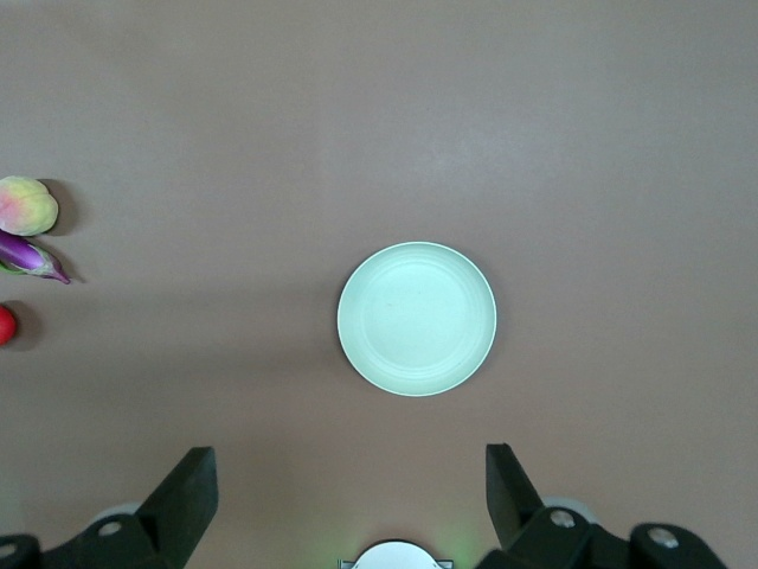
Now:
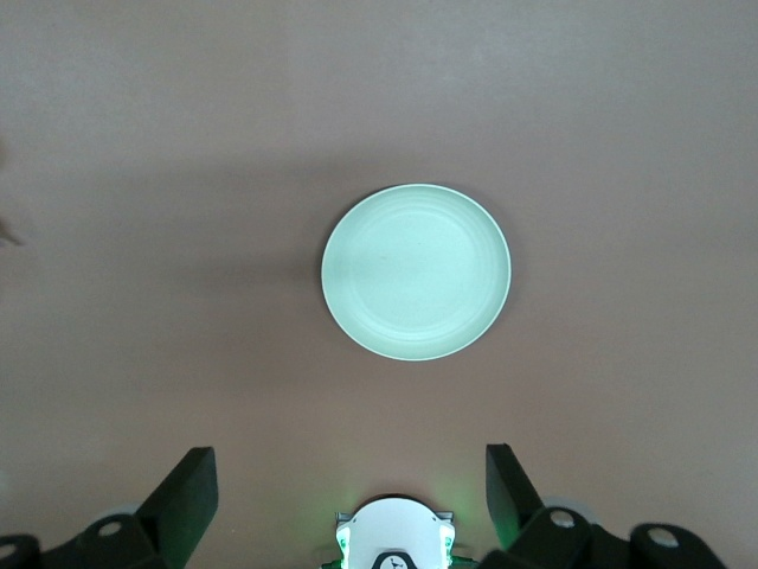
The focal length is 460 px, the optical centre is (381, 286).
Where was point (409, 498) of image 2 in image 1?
[409, 543]
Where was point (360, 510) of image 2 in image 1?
[362, 555]
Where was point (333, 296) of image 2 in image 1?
[346, 338]
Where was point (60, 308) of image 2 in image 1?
[107, 346]
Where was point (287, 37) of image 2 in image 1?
[319, 132]
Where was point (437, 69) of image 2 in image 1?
[433, 156]
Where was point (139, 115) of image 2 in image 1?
[199, 186]
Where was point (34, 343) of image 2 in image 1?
[78, 378]
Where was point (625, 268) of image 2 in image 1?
[594, 316]
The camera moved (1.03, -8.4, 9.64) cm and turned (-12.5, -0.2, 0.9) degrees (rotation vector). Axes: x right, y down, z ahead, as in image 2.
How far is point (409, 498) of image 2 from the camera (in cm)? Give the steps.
In image 1: (409, 543)
Lens distortion: small
Without the rotation = (409, 543) rotated by (12.5, 0.2, -0.9) degrees = (411, 424)
Shift in y = 424 - 498 = -74 px
Pixels from centre = 424 - 286 = 138 px
Depth = (focal length * move down - pixels from centre * move ahead) / shift = (460 * (-8.4) - 138 * 9.64) / (-74) = (-3864 - 1330.32) / (-74) = -5194.32 / (-74) = 70.2 cm
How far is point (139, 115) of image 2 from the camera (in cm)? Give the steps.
In image 1: (199, 186)
Lens distortion: small
Without the rotation = (199, 186) rotated by (12.5, 0.2, -0.9) degrees = (185, 77)
Shift in x = 185 - 139 = 46 px
Pixels from centre = 185 - 381 = -196 px
Depth = (focal length * move right - pixels from centre * move ahead) / shift = (460 * 1.03 - (-196) * 9.64) / 46 = (473.8 - (-1889.44)) / 46 = 2363.24 / 46 = 51.4 cm
